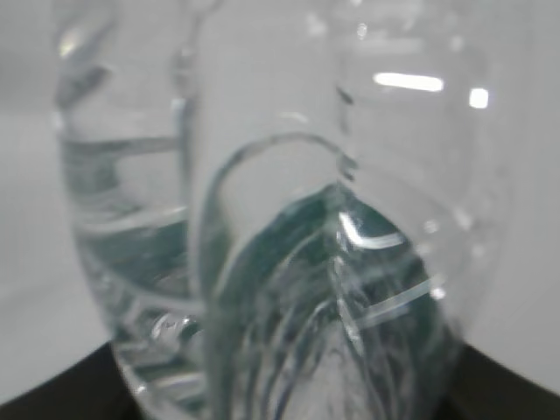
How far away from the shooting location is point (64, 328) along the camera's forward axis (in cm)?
23.0

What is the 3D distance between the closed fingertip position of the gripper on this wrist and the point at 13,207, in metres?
0.144

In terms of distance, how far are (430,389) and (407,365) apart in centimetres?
1.3

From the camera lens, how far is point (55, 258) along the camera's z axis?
220 mm

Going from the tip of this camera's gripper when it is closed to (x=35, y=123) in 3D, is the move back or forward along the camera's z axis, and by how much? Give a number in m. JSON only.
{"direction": "forward", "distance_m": 0.082}

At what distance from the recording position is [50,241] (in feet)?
0.711

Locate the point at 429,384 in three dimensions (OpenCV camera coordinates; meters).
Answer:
(0.024, 0.032, 0.072)

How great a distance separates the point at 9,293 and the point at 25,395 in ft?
0.520

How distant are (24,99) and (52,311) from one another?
0.348ft

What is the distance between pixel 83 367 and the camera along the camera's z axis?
0.073m

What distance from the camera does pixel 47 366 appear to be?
22.1 cm

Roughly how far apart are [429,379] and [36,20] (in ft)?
0.715

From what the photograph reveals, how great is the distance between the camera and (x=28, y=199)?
20.3 centimetres

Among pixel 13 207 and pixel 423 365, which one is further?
pixel 13 207

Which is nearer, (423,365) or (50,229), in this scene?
(423,365)

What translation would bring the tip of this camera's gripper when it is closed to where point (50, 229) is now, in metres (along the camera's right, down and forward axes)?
(-0.115, -0.008, 0.095)

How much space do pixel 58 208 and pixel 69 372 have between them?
0.169 meters

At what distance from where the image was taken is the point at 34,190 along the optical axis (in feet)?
0.675

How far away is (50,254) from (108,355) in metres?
0.164

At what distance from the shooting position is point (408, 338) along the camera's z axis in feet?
0.270

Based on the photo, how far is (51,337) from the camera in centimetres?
22.2

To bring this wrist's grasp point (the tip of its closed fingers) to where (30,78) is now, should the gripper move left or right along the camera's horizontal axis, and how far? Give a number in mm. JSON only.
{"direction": "left", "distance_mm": 114}

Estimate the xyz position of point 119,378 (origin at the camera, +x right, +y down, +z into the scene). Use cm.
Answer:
(-2.6, 3.0, 6.9)

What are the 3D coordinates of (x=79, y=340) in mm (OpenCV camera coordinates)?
(-113, 81, 241)

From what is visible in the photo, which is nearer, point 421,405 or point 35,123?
point 421,405
